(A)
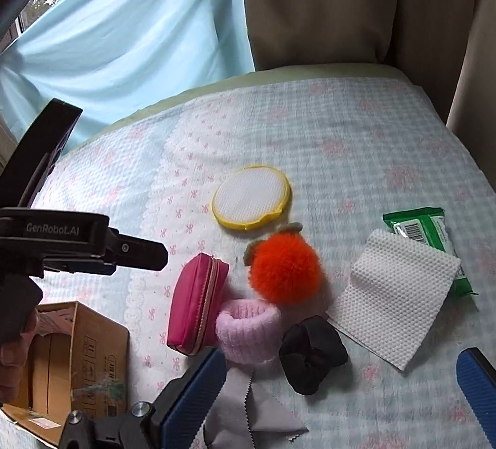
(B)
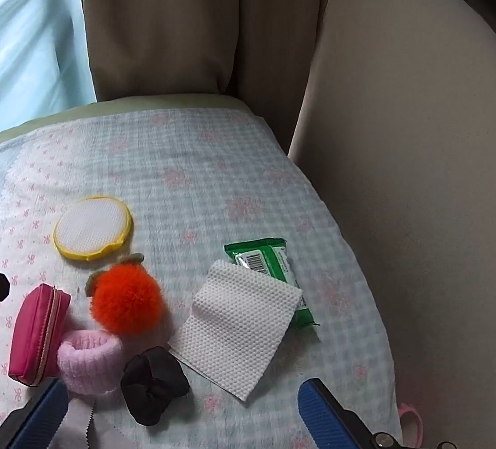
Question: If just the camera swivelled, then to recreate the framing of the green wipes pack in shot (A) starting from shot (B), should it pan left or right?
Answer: Left.

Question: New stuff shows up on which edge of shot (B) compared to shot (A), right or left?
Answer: Right.

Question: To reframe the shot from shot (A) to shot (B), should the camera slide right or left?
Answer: Right.

